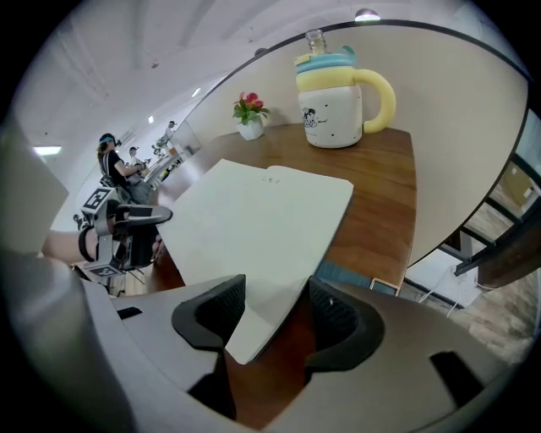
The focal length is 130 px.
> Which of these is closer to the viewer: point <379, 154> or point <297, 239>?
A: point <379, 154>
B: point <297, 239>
B
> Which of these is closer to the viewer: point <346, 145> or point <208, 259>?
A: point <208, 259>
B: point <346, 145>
A
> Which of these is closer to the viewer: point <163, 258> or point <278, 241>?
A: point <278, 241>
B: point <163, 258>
A
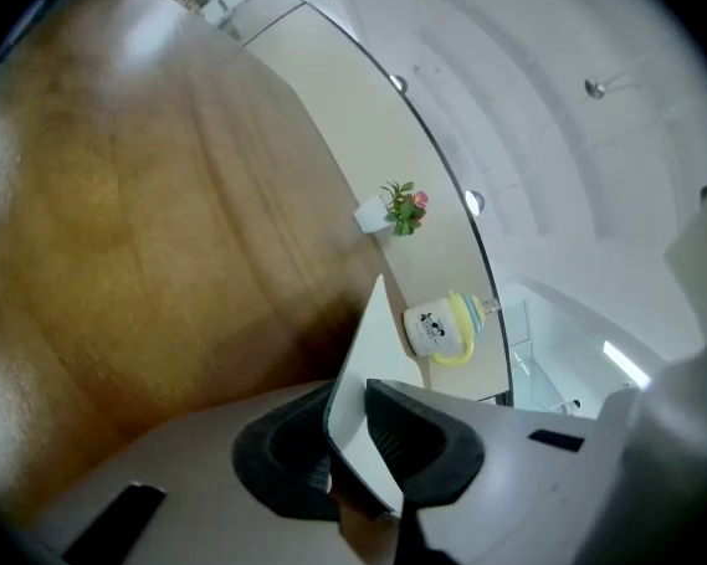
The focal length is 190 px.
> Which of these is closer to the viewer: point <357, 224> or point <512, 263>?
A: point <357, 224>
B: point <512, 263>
A
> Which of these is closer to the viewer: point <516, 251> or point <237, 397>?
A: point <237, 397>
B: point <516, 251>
A
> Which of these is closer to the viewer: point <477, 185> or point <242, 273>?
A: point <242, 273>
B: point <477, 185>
A
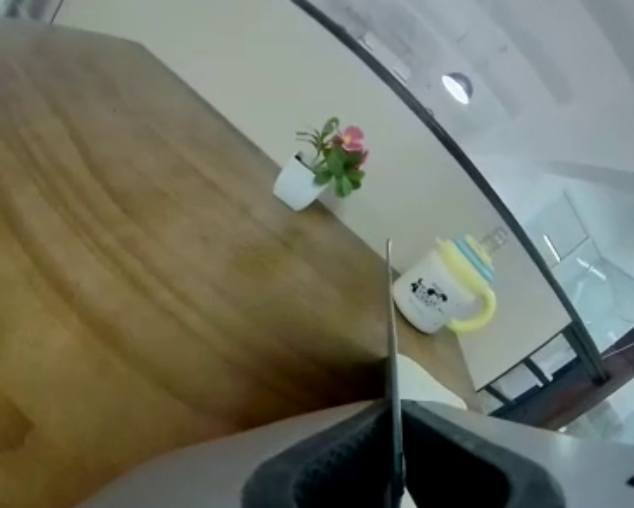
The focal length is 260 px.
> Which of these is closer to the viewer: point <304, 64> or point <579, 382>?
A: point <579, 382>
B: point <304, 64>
B
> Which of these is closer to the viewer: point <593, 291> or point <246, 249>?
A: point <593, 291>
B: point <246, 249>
B
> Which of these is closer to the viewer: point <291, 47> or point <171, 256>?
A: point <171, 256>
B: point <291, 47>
A
